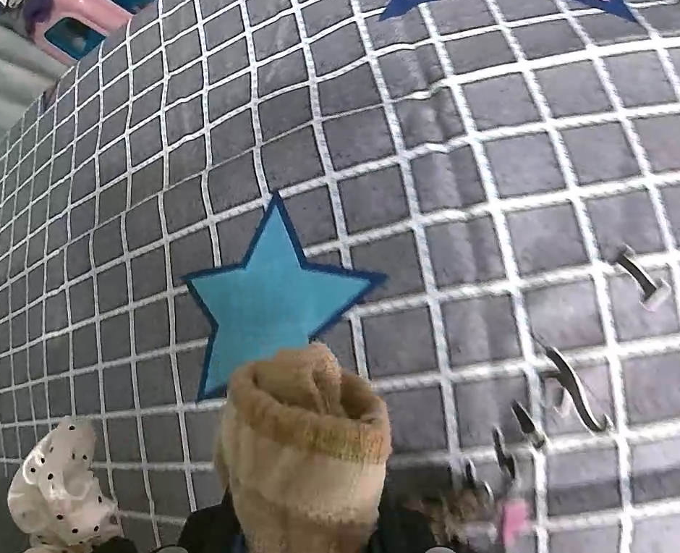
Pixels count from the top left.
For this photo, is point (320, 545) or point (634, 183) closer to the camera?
Point (320, 545) is closest.
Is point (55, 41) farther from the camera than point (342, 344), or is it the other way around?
Point (55, 41) lies farther out.
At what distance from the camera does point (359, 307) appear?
23.1 centimetres, roughly.
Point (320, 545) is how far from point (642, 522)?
They're about 17.5 centimetres apart.
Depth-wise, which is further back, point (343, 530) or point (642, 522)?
Point (642, 522) is further away.
